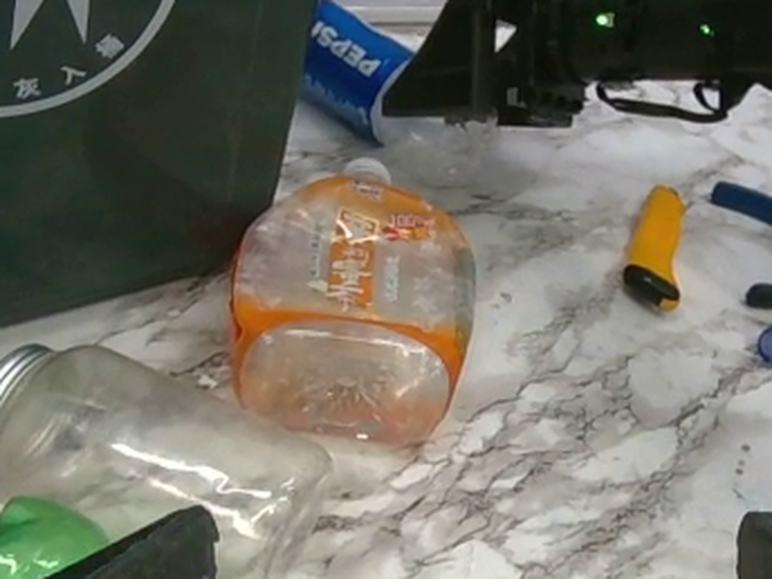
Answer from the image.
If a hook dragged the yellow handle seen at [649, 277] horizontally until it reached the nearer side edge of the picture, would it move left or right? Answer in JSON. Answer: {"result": "right"}
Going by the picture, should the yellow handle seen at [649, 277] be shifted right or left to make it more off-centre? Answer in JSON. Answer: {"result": "right"}
